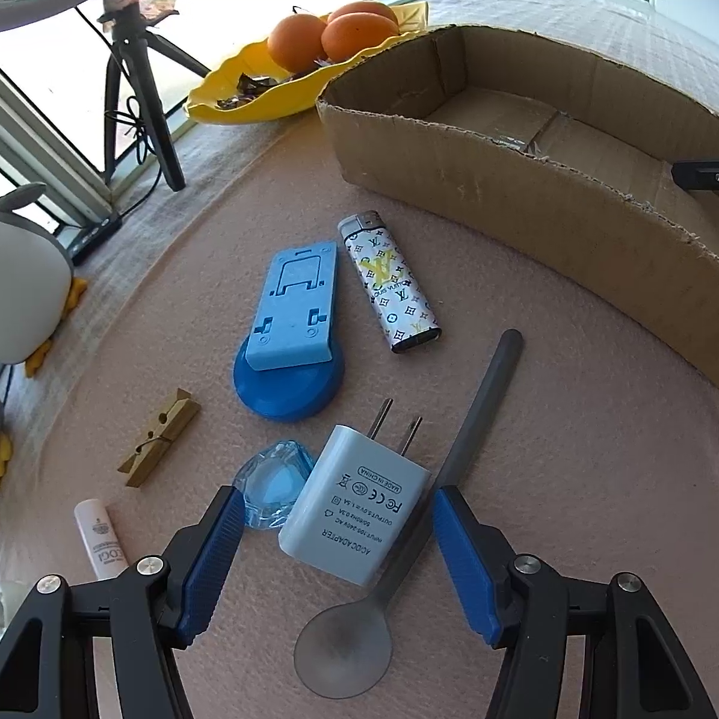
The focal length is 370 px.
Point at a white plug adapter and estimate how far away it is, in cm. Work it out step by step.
Pixel: (361, 491)
Opposite edges: (315, 465), (408, 514)
Apparent size = sqrt((408 - 315)^2 + (514 - 465)^2) = 105 px
Actual size: about 3.5 cm
Distance = focal length * actual size / apparent size = 370 * 3.5 / 105 = 12.3 cm
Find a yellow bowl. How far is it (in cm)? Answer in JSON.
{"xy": [297, 94], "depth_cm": 20.0}
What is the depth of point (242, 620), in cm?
13.6
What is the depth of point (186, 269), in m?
0.218
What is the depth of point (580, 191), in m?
0.087
